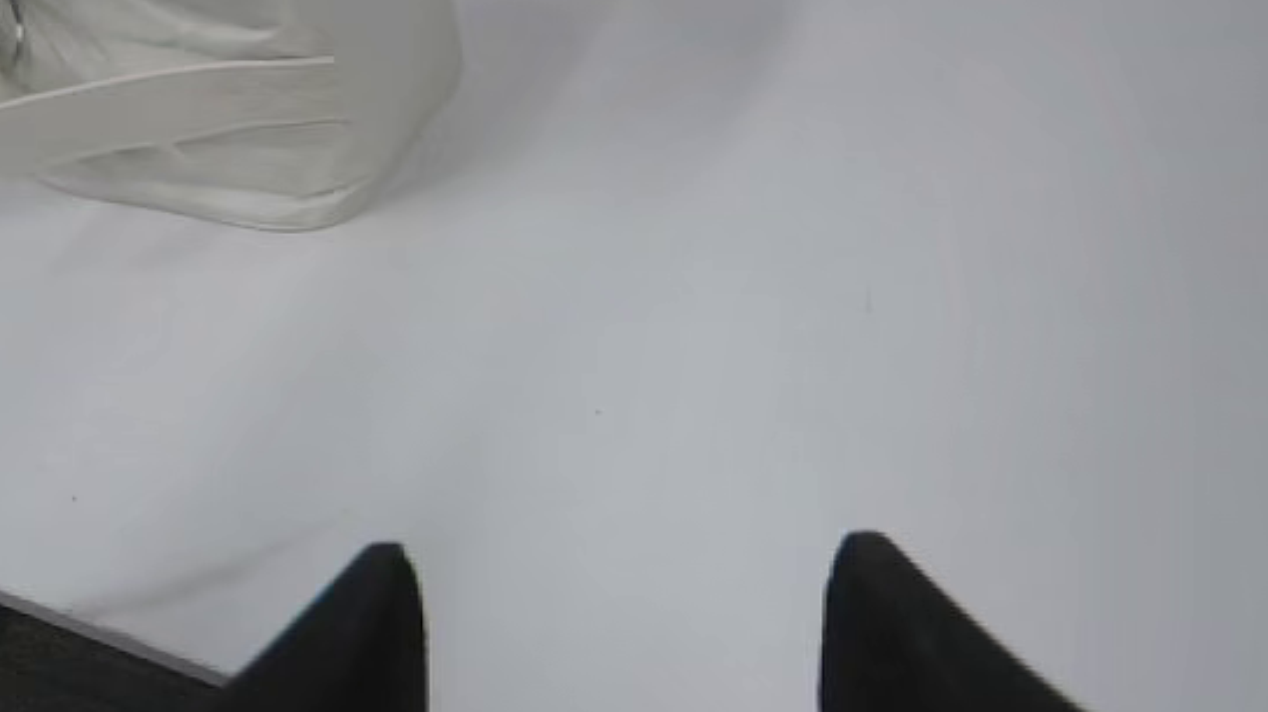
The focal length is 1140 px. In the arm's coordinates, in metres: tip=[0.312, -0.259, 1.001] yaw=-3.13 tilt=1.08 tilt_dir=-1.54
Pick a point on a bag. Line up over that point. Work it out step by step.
Bag: at (220, 47)
Spot straight below the gripper: below the picture
Offset right in the picture ≈ -0.129 m
Offset up in the picture ≈ 0.261 m
Picture right, in the arm's axes = (cos(yaw), sin(yaw)) = (cos(-3.13), sin(-3.13)) = (-1.000, -0.012)
Picture up, in the arm's axes = (-sin(yaw), cos(yaw)) = (0.012, -1.000)
Move = offset right · picture right + offset up · picture up = -0.129 · (-1.000, -0.012) + 0.261 · (0.012, -1.000) = (0.132, -0.259) m
New position = tip + move = (0.312, -0.259) + (0.132, -0.259) = (0.444, -0.518) m
Length of the move = √(0.132² + (-0.259)²) = 0.291 m
Lined up before moving (within 0.02 m)? 0.291 ≥ 0.02, so no
